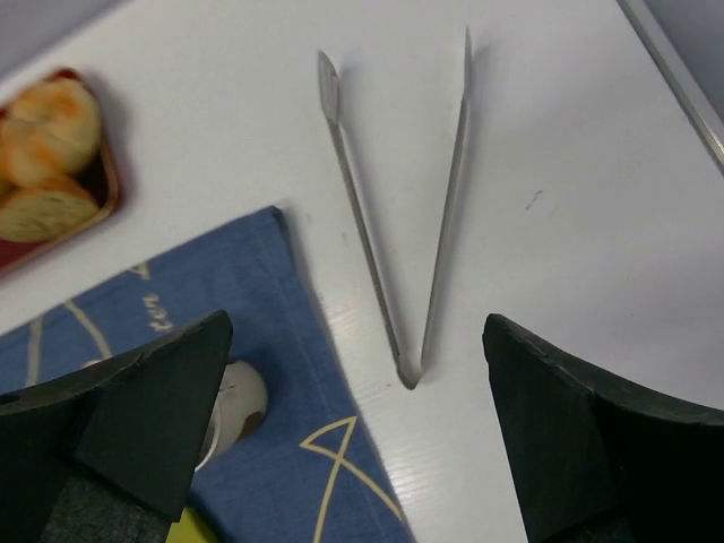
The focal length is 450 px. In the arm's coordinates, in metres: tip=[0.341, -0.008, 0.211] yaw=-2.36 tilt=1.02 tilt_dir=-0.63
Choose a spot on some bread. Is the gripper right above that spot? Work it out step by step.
Bread: at (41, 212)
Where the gripper would land: (433, 324)
Error right in the image ≈ -0.333 m
Error up in the image ≈ 0.095 m
Image right, in the arm's axes = (cos(yaw), sin(yaw)) = (cos(-2.36), sin(-2.36)) = (-0.710, -0.704)
Image up, in the arm's axes = (-sin(yaw), cos(yaw)) = (0.704, -0.710)
Move = error right × image right + error up × image up = -0.333 × (-0.710, -0.704) + 0.095 × (0.704, -0.710) = (0.303, 0.167) m
Goal = tip + move = (0.341, -0.008) + (0.303, 0.167) = (0.644, 0.159) m
Distance to move = √(0.303² + 0.167²) = 0.346 m
Lined up (within 0.02 m)? 0.346 ≥ 0.02, so no
